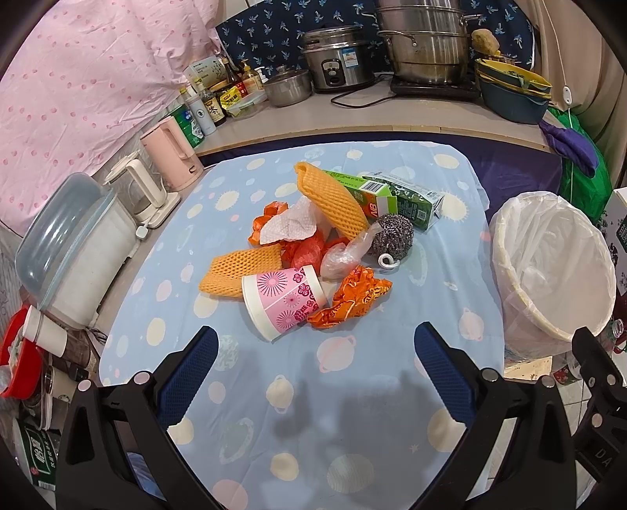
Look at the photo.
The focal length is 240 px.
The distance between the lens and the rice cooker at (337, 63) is 61.4 cm.
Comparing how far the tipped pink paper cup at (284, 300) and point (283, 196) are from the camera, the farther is point (283, 196).
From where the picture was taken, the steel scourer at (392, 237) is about 27.5 cm away.
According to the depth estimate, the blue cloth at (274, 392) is 23.9 cm from the camera.
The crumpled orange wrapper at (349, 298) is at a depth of 24.2 cm.
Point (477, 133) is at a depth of 39.9 cm.
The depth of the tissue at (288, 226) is 30.3 cm.
